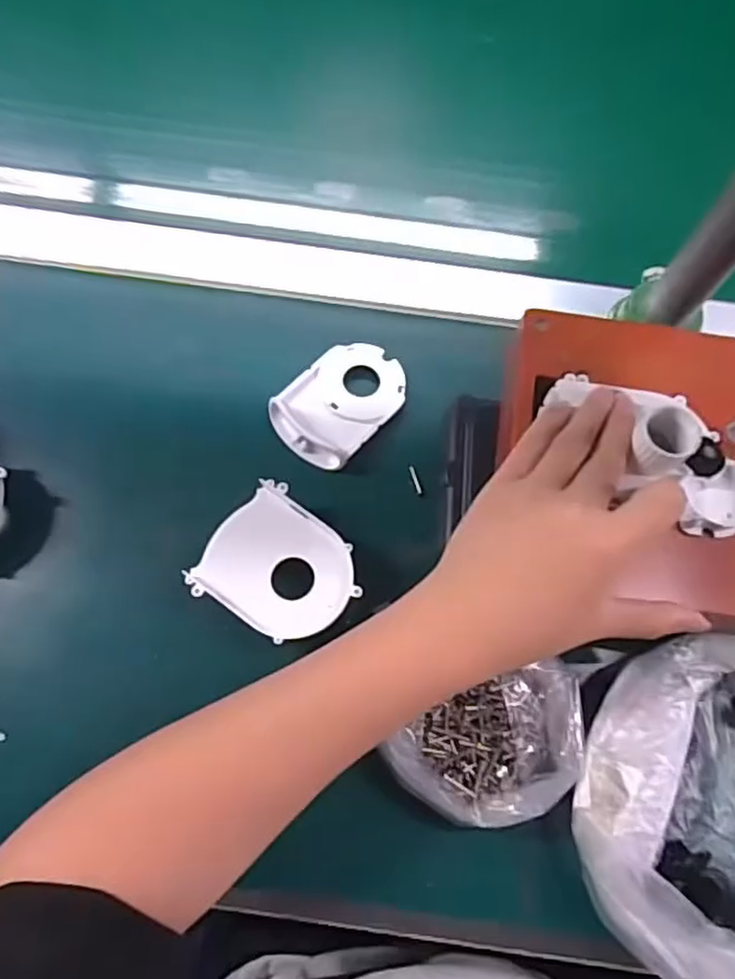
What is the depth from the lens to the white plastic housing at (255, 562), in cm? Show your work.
Edge pixels: (221, 523), (331, 625)
Real size across the view ≈ 8.3 cm
Apparent size = √((331 − 221)² + (625 − 523)²) = 150 px
Focal length ≈ 650 px
Distance = focal length × real size ÷ apparent size = 650 × 8.3 ÷ 150 = 36.0 cm
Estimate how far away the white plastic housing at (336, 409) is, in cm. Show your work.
Edge pixels: (382, 348), (285, 446)
Real size across the view ≈ 8.5 cm
Apparent size = √((382 − 285)² + (446 − 348)²) = 138 px
Distance = focal length × real size ÷ apparent size = 650 × 8.5 ÷ 138 = 40.0 cm
